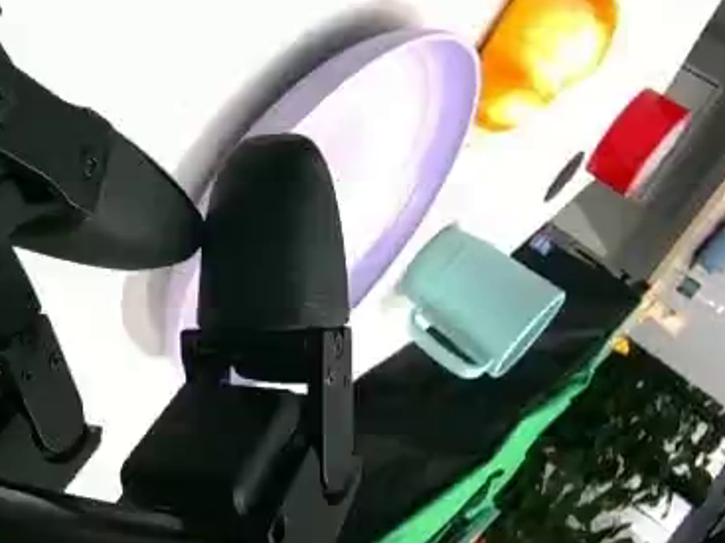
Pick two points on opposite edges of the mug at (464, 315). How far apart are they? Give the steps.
Real size ~ 9.3 cm
Endpoints: (435, 360), (505, 255)
Size in the image = sqrt((505 - 435)**2 + (360 - 255)**2) = 126 px
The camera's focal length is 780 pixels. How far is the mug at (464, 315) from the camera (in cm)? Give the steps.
Depth = focal length * real size / size in the image = 780 * 9.3 / 126 = 57.6 cm
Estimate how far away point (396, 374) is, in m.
1.037
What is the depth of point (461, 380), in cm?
105.2
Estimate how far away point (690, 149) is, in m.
2.012
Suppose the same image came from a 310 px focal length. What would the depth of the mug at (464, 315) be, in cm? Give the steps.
Depth = focal length * real size / size in the image = 310 * 9.3 / 126 = 22.9 cm
